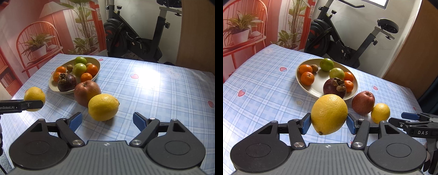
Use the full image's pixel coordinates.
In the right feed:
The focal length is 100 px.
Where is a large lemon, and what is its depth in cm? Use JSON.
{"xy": [329, 114], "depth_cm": 11.5}
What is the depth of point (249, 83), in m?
0.226
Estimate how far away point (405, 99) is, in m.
0.391
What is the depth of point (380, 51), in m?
1.017
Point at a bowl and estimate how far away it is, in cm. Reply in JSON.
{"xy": [299, 80], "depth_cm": 25.9}
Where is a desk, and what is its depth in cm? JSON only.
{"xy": [263, 94], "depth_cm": 22.1}
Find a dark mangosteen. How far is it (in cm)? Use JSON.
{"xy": [334, 88], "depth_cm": 22.8}
